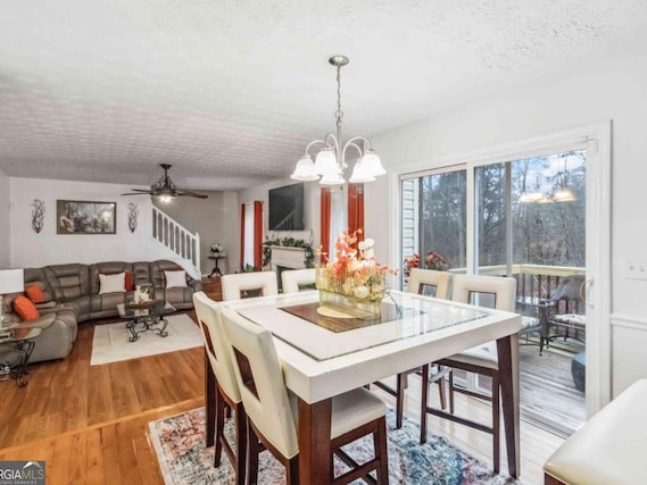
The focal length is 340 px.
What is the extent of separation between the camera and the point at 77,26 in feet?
5.79

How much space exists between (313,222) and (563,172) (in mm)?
3791

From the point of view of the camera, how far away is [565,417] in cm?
235

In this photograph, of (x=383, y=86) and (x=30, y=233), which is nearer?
(x=383, y=86)

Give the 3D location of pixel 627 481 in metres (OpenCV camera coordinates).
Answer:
(0.93, 0.73, 1.01)

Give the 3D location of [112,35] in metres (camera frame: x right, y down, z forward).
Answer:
(-1.11, -1.09, 1.84)

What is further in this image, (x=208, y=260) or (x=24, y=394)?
(x=208, y=260)

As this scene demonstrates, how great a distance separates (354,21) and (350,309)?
1521 mm

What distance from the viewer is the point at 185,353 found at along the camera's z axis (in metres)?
4.15

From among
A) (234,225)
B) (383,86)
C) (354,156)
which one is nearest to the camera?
(383,86)

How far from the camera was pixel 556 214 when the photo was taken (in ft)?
7.83

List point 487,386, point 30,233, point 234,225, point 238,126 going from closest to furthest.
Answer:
point 487,386 → point 238,126 → point 30,233 → point 234,225

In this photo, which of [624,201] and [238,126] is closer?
[624,201]

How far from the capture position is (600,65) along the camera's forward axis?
204 centimetres

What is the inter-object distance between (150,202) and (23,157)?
2756mm

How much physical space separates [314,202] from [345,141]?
5.74 ft

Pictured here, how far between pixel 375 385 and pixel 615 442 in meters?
1.93

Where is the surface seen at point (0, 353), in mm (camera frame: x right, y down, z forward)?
(-3259, 1128, 3603)

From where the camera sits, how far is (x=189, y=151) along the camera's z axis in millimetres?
4526

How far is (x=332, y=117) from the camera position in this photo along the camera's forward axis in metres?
3.16

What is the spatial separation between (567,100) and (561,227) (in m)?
0.85

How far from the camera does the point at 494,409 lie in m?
1.91

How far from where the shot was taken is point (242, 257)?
28.6 ft
